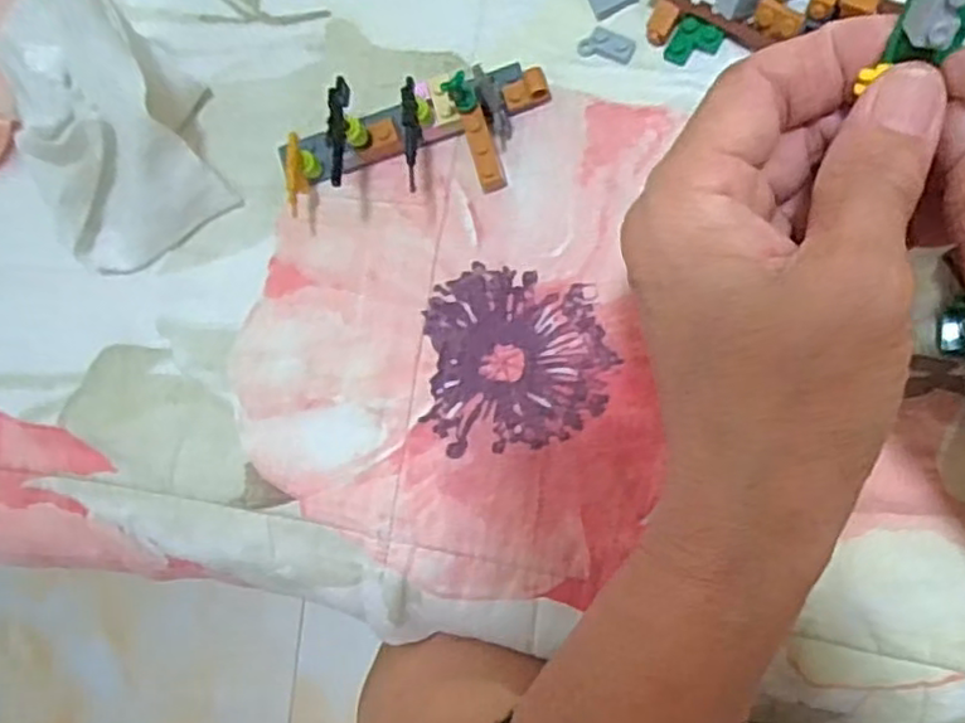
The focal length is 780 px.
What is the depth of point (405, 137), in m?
0.249
